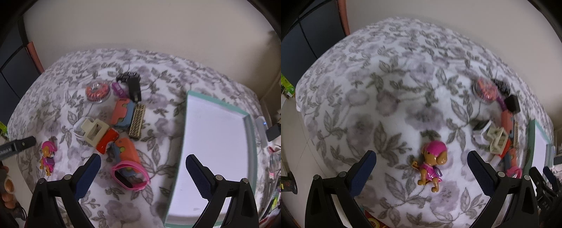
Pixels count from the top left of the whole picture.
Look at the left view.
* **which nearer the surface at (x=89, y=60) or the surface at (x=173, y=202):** the surface at (x=173, y=202)
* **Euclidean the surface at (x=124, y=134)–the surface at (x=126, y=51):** 0.407 meters
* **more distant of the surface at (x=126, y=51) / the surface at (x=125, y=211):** the surface at (x=126, y=51)
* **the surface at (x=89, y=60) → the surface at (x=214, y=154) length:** 0.594 meters
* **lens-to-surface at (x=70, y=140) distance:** 0.217 meters
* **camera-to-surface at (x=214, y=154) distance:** 0.191 meters
